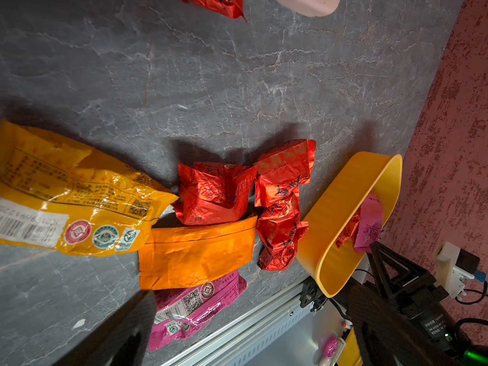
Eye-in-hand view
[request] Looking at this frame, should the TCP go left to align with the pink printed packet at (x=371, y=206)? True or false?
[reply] false
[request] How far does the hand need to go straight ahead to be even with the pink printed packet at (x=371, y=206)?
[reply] Along the tool axis, the pink printed packet at (x=371, y=206) sits beyond the tool tip by 26.6 cm.
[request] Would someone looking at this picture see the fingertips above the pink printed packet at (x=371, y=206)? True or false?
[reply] False.
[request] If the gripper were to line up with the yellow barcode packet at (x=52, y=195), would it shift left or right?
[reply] For alignment with the yellow barcode packet at (x=52, y=195), the direction of travel is left.
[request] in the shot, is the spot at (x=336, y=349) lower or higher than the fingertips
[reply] The spot at (x=336, y=349) is lower in the shot.
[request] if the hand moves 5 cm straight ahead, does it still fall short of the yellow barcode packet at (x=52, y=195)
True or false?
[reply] false
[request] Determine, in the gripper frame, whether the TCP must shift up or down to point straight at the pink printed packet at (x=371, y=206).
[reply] To aim directly at the pink printed packet at (x=371, y=206), the end effector must shift, in its own frame, down.
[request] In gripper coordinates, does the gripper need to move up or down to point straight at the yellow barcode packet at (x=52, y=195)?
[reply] In the gripper frame, the vertical direction toward the yellow barcode packet at (x=52, y=195) is up.
